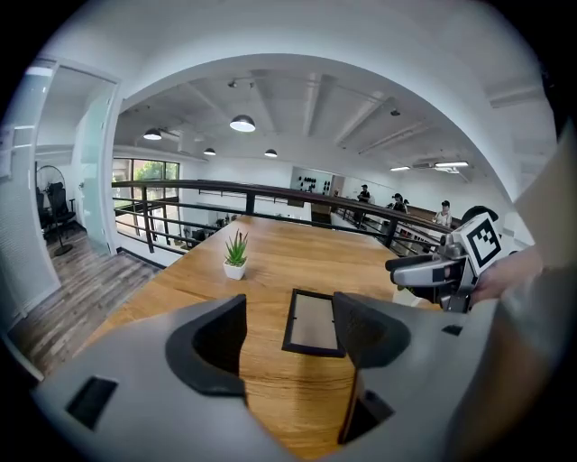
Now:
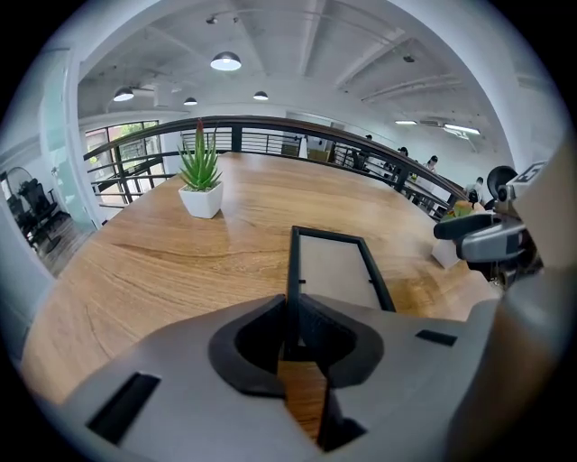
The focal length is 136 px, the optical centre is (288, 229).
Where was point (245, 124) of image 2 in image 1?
[258, 192]
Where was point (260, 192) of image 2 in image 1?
[268, 261]
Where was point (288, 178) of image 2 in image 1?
[289, 246]
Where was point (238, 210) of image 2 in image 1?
[255, 275]
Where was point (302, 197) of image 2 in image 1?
[296, 264]
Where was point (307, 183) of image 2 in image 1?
[302, 250]
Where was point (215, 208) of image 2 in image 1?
[241, 274]
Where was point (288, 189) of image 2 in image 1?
[288, 257]
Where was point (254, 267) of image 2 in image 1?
[265, 309]
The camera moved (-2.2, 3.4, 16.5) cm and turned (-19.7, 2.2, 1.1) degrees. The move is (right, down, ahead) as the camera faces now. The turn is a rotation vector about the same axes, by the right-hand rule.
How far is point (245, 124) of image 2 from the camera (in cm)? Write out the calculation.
Match in image 1: (258, 192)
Lens distortion: too large to triangulate
Depth by eye ≈ 67.8 cm
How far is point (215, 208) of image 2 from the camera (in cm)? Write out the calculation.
Match in image 1: (241, 274)
Lens distortion: too large to triangulate
Depth by eye ≈ 19.9 cm
